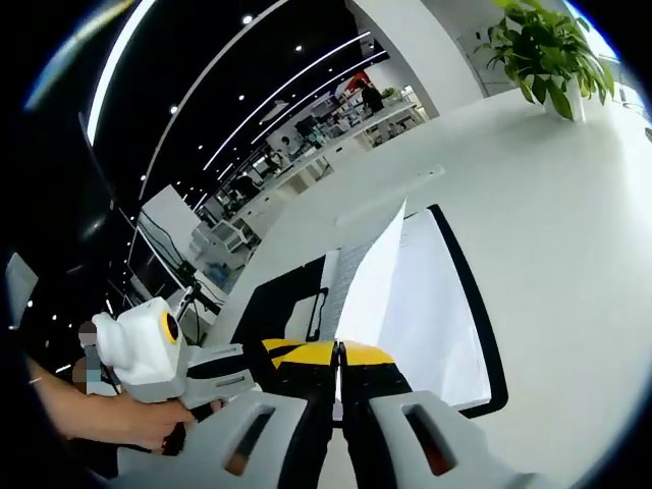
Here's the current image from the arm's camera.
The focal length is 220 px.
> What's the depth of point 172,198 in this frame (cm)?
366cm.
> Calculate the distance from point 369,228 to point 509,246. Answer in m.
0.27m.
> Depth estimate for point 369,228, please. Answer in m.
0.42m.
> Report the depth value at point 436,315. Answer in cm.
19cm.
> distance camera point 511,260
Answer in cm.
18cm.
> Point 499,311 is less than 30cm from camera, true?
Yep.
